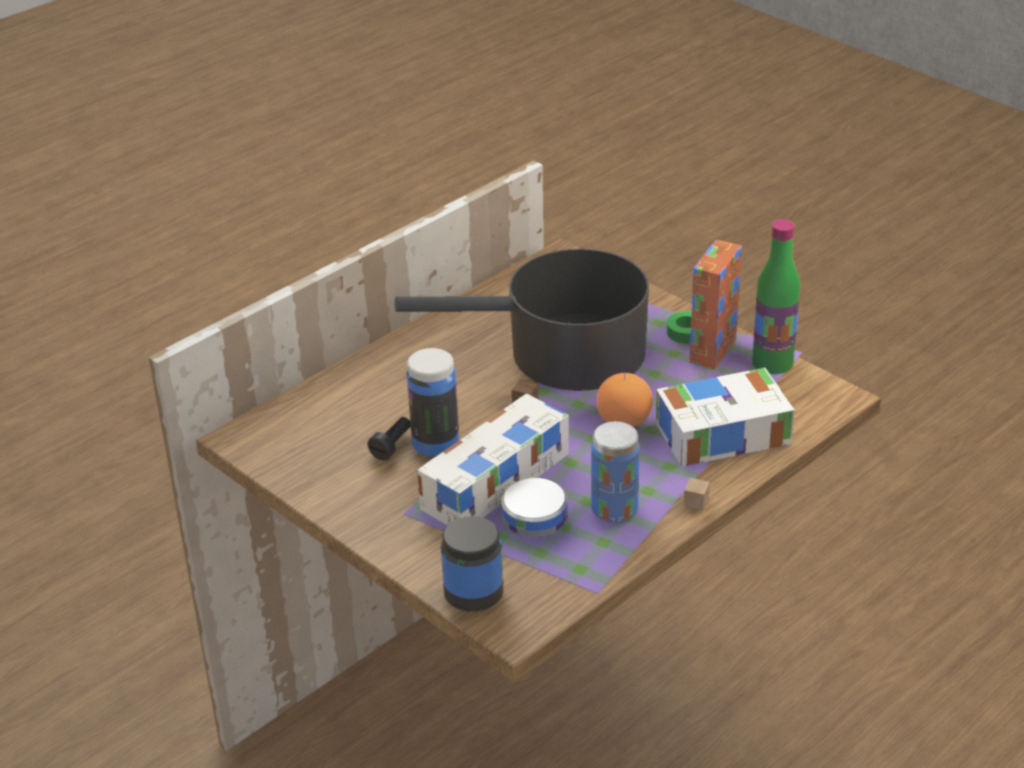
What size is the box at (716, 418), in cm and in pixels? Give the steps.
Actual size ≈ 17.6 cm
Endpoints: (660, 429), (789, 404)
Size in the image = √((789 − 660)² + (429 − 404)²) = 131 px
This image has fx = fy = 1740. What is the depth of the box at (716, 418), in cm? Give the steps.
Depth = focal length × actual size ÷ size in the image = 1740 × 17.6 ÷ 131 = 233.8 cm
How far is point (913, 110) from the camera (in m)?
4.538
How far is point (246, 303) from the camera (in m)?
3.884
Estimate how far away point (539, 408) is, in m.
2.333
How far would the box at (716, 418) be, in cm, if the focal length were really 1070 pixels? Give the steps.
Depth = focal length × actual size ÷ size in the image = 1070 × 17.6 ÷ 131 = 143.8 cm
